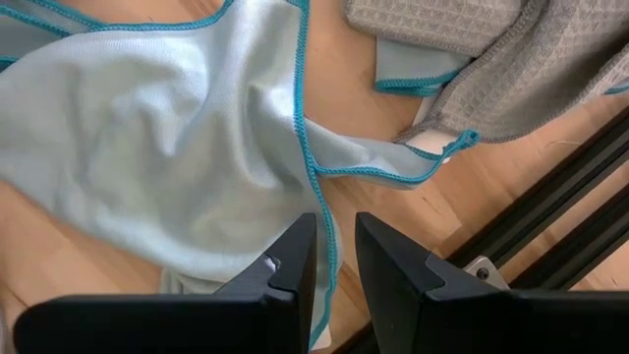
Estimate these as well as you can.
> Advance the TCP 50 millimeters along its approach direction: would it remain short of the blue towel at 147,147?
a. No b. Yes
b
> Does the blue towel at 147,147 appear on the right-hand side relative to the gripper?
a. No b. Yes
a
